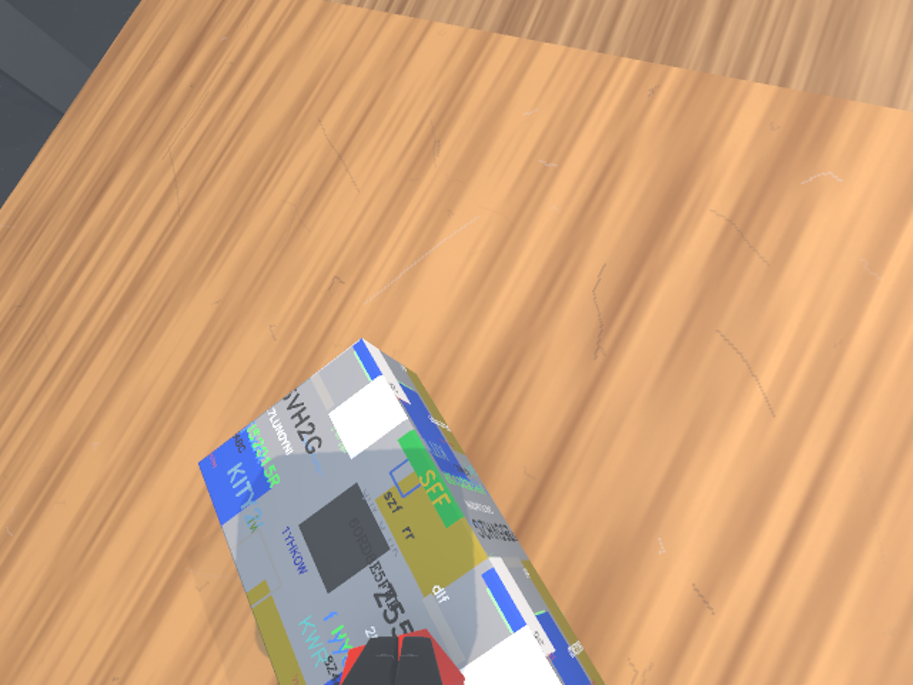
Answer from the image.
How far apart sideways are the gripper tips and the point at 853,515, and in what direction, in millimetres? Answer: 90 millimetres to the right
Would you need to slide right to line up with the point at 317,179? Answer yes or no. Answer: no
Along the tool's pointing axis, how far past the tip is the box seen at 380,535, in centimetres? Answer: around 2.9 centimetres
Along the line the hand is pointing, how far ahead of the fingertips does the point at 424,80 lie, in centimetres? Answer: around 11.9 centimetres
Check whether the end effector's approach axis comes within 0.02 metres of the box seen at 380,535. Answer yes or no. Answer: yes
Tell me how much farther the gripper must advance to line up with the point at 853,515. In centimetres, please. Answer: around 3.1 centimetres
